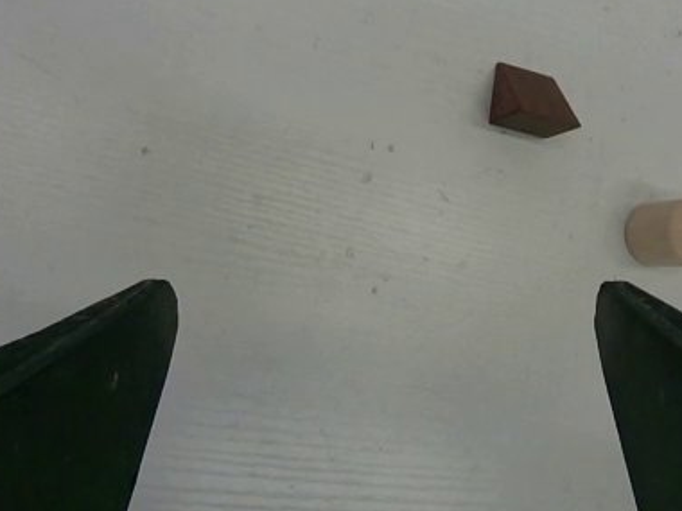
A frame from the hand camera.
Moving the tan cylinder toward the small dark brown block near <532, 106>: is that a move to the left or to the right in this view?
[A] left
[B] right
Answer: A
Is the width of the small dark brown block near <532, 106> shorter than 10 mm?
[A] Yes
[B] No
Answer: B
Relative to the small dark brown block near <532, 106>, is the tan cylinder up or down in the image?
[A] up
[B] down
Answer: B
